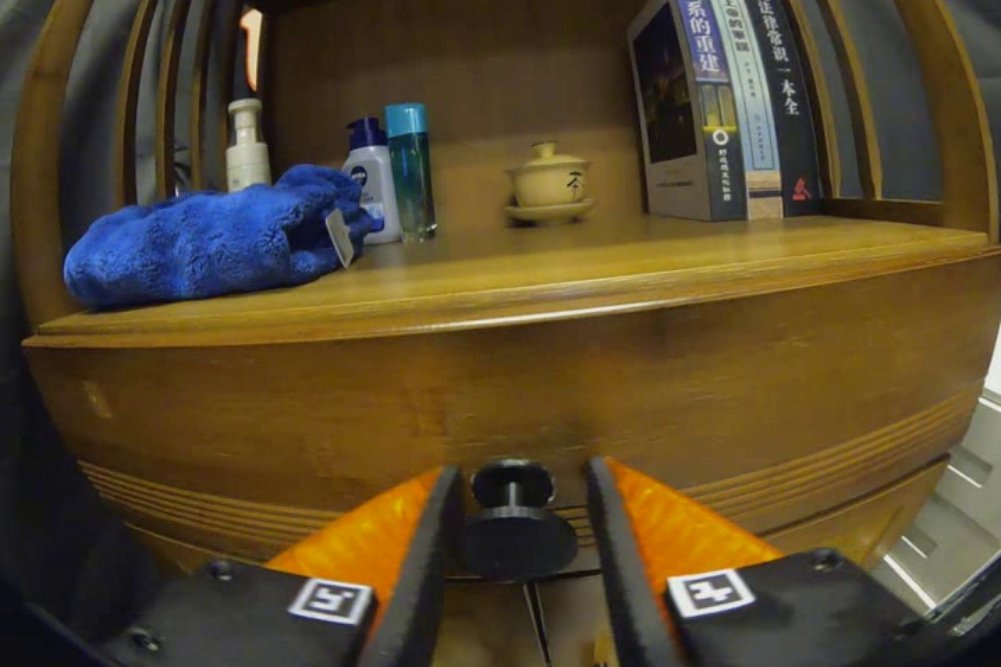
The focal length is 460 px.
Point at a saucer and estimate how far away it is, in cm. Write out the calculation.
Location: (539, 215)
Endpoints: (510, 215), (591, 208)
Size in the image = sqrt((591 - 510)**2 + (215 - 208)**2) = 81 px
Actual size ~ 8.3 cm
Distance = focal length * actual size / size in the image = 460 * 8.3 / 81 = 47.1 cm
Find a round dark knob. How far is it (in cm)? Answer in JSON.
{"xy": [519, 542], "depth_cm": 11.7}
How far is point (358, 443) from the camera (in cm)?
14.8
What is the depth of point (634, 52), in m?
0.454
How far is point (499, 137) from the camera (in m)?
0.516
